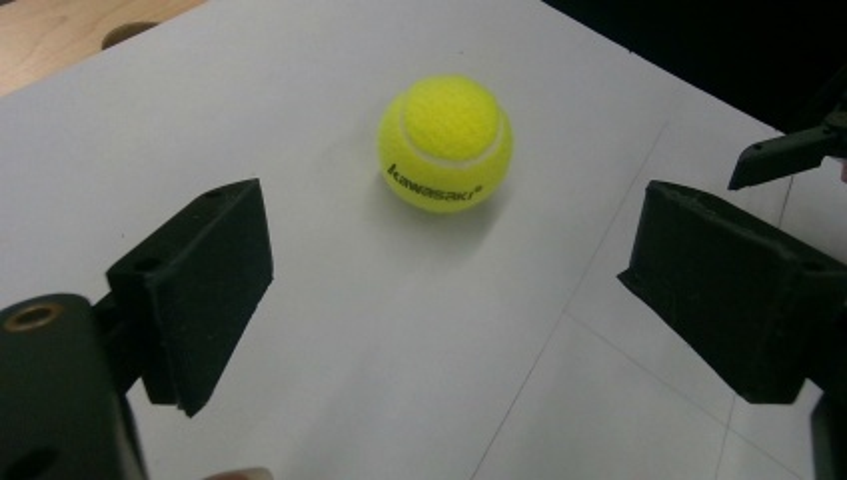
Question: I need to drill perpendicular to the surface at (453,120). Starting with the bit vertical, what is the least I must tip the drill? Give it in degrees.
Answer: 23

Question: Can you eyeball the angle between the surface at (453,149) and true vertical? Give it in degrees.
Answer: 46

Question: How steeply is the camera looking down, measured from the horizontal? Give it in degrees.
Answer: 58

